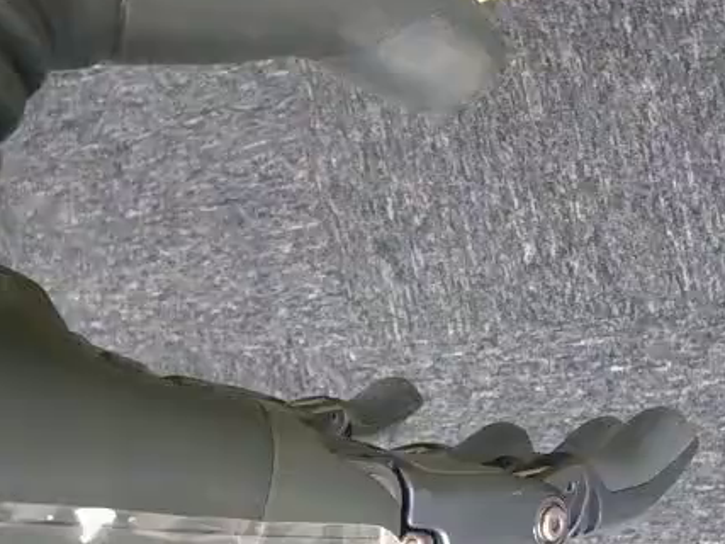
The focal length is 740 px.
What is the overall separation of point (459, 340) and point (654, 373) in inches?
7.76

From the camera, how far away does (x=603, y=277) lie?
646 millimetres

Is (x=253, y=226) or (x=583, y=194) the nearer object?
(x=583, y=194)

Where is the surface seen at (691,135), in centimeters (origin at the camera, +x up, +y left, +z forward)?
(11.5, -27.6, 57.6)

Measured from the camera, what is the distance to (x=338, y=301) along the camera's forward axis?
0.813 meters

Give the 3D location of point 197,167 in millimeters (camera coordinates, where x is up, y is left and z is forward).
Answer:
(119, 181, 877)

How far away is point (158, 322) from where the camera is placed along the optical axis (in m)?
0.967

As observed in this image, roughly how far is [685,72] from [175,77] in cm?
55.8

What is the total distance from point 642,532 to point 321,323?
39.6 cm

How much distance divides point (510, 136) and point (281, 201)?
0.277 meters

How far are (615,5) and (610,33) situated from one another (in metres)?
0.023

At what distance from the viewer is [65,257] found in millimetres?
1030

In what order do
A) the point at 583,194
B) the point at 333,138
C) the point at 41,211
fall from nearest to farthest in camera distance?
the point at 583,194
the point at 333,138
the point at 41,211

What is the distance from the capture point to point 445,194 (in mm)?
714

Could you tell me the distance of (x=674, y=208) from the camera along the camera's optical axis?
59.7 cm

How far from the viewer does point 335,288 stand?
0.811 meters

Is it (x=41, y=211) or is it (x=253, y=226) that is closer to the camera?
(x=253, y=226)

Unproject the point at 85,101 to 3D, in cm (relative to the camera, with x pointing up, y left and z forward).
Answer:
(20.6, 32.5, 94.7)

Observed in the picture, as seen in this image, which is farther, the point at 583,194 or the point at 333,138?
the point at 333,138

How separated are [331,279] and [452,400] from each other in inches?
7.18

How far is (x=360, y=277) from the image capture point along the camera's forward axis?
2.591ft

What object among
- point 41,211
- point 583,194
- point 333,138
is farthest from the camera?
point 41,211

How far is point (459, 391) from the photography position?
2.478ft
